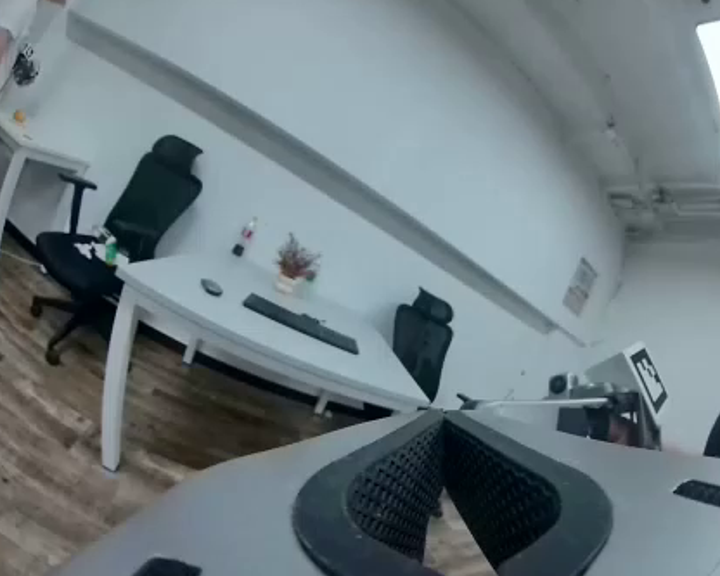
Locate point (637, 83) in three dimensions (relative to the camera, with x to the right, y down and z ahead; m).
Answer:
(1.924, -1.611, 0.917)

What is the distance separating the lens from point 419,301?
1578mm

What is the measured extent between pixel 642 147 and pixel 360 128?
2.469m

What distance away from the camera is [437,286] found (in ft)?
6.144

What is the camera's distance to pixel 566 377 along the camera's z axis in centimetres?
17.9

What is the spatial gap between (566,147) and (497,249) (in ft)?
4.267

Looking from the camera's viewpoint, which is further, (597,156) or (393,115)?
(597,156)

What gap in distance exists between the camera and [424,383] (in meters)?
1.531

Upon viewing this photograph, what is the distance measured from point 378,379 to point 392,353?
1.278 ft

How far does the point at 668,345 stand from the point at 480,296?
2058mm

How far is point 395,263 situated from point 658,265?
2.996 metres

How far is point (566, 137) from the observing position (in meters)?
1.668

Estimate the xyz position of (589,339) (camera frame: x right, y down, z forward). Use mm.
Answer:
(2531, 619, 2174)

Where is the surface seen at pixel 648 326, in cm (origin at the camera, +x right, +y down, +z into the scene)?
(287.4, 41.9, 161.4)

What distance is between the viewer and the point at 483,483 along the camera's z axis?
0.234 ft

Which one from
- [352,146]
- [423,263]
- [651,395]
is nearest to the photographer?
[651,395]

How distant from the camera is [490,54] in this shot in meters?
1.445

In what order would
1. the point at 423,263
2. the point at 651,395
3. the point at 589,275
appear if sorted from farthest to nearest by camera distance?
the point at 589,275 → the point at 423,263 → the point at 651,395

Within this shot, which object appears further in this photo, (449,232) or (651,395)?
(449,232)

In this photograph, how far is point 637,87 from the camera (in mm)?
936

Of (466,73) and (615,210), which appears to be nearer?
(466,73)

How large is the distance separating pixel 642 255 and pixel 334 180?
344.8 cm

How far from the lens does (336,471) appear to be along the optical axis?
0.067 metres
